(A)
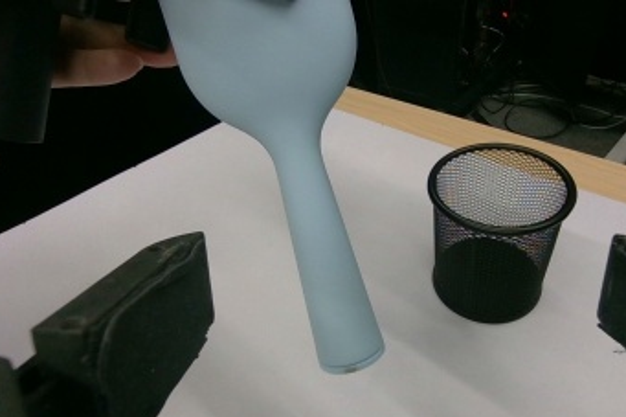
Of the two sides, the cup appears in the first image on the right.
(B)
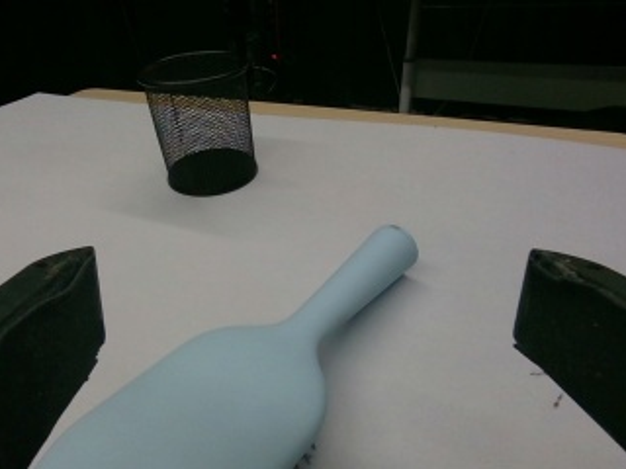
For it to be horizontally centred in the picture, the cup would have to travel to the right.
